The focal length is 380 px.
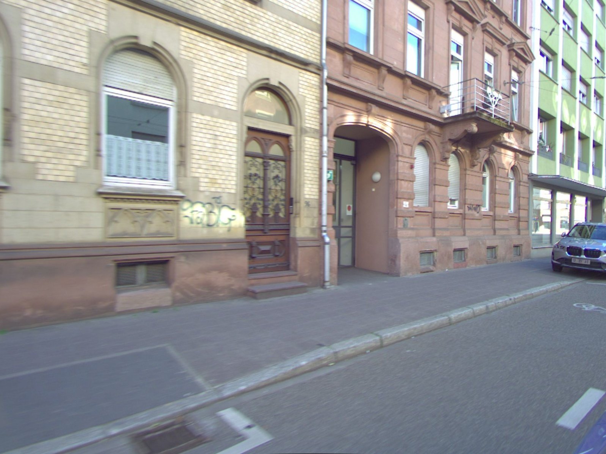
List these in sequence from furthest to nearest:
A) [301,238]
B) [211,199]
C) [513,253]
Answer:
[513,253] > [301,238] > [211,199]

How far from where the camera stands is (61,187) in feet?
17.2

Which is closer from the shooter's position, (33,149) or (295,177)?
(33,149)

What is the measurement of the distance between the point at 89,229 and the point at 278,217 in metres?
3.40

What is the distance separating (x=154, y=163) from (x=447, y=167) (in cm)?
855

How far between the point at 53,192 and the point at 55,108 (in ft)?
3.54

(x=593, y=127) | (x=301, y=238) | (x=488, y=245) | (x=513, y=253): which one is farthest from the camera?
(x=593, y=127)

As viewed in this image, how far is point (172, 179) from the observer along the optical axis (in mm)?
6437

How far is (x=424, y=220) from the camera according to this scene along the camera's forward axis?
35.6ft

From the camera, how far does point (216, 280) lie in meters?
6.58

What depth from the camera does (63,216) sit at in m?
5.26

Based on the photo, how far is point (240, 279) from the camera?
22.5 feet

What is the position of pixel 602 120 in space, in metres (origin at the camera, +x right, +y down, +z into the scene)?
(17.91, -6.11, 21.79)

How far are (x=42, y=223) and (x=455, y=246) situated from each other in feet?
33.9

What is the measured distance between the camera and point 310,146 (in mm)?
7976

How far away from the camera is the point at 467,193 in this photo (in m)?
12.2

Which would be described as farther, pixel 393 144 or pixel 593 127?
pixel 593 127

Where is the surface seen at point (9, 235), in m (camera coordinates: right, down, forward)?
(-3.71, 0.11, 4.90)

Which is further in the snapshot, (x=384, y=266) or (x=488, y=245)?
(x=488, y=245)

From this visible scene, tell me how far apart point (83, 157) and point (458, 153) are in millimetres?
10629

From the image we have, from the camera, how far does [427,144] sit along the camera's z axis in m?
11.0

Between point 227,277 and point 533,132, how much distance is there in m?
14.8

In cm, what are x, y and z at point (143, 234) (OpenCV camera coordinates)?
(-247, 11, 594)
